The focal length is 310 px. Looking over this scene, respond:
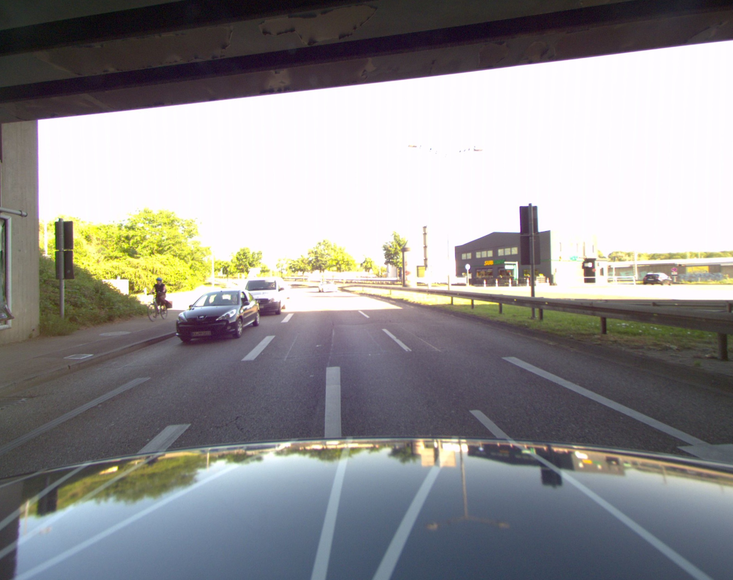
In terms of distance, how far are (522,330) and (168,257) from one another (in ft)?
161

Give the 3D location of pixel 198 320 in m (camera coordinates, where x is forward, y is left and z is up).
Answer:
(8.22, 4.53, -0.82)

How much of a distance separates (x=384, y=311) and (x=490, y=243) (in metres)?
41.2

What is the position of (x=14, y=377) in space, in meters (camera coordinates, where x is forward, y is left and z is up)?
(5.28, 6.26, -1.55)

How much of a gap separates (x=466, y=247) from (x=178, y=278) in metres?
46.7

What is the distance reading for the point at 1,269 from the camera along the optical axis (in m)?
6.95

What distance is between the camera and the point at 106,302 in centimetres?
1222

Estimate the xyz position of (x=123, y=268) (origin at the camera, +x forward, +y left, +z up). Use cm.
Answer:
(3847, 3119, 275)

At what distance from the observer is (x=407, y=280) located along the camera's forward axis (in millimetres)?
32466

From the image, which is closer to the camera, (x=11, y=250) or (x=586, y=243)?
(x=11, y=250)

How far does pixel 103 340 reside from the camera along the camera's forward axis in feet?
28.2

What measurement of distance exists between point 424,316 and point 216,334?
8.11m

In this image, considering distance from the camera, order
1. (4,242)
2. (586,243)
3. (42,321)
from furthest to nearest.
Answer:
(586,243) > (42,321) > (4,242)

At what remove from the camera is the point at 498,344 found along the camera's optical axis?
773 centimetres

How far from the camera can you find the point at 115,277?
1570 inches

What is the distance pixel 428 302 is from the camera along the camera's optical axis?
17405mm

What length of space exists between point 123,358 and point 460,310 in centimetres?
1157

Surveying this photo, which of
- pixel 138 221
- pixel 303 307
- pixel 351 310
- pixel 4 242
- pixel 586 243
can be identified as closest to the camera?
pixel 4 242

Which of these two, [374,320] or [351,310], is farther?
[351,310]

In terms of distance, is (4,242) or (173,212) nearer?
(4,242)

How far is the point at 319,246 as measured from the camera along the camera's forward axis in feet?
194

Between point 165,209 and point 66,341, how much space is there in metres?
58.3

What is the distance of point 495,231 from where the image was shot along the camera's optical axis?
164 ft
